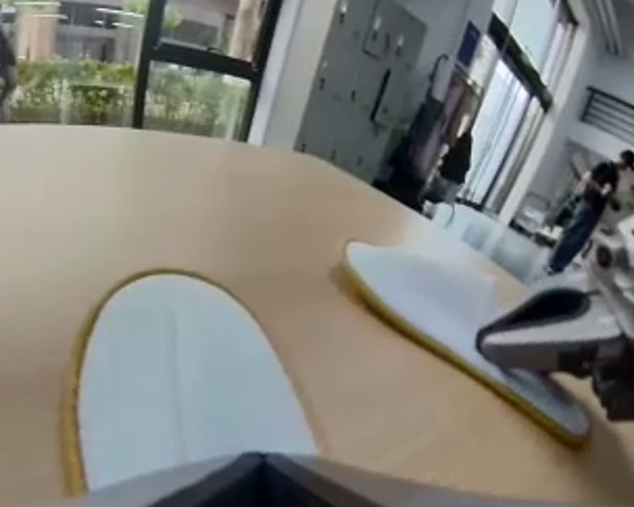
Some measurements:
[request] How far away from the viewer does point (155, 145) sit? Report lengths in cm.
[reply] Approximately 51.3 cm.
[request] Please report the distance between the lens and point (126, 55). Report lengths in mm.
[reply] 1725 mm.
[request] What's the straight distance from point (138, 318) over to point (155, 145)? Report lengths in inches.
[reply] That's roughly 19.2 in.
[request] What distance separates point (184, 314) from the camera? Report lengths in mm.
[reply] It's 150 mm away.
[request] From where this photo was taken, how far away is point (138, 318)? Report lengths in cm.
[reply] 13.6 cm or so.
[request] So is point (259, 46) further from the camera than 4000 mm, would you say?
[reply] Nope.
